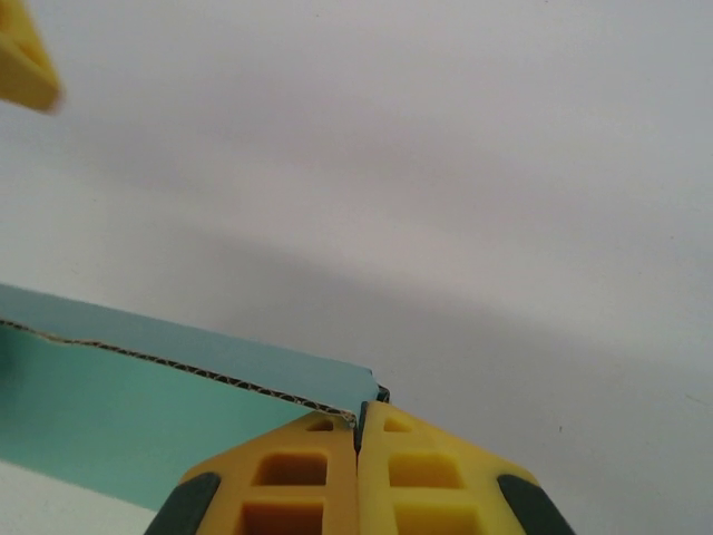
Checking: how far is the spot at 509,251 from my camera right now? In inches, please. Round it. approximately 10 inches
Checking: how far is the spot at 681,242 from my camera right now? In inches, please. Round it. approximately 9 inches
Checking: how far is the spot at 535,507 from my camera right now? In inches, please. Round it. approximately 2 inches
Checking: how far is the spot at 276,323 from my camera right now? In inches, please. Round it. approximately 10 inches
